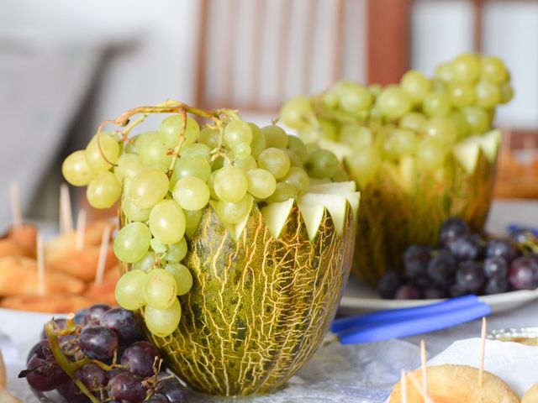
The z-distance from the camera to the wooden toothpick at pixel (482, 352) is 695 mm.
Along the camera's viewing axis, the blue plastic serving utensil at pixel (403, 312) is 898 mm out.
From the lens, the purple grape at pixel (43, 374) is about 739 mm away.
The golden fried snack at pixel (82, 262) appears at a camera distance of 987 mm.
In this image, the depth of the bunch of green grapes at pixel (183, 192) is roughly 719 mm.
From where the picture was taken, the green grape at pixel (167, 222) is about 718 mm away.
